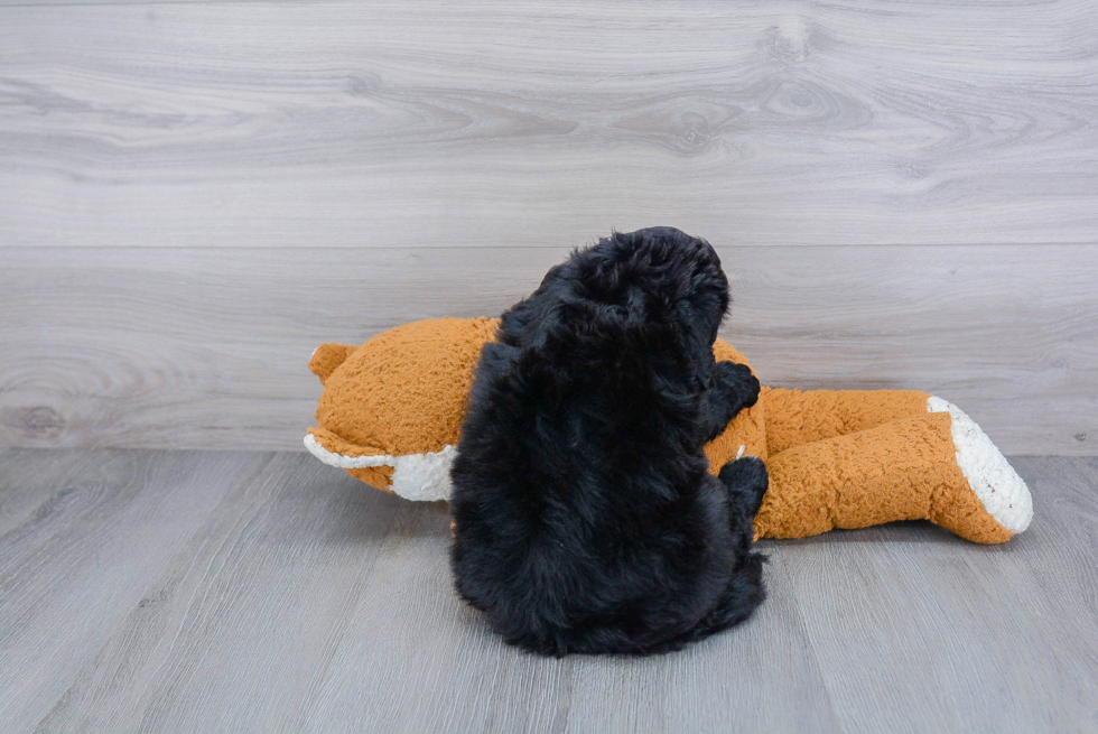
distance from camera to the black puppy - 72.1 centimetres
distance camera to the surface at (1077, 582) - 81.5 centimetres
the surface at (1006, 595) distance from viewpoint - 80.2 centimetres
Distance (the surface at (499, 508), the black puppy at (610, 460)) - 8.1 centimetres
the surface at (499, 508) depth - 73.7 centimetres
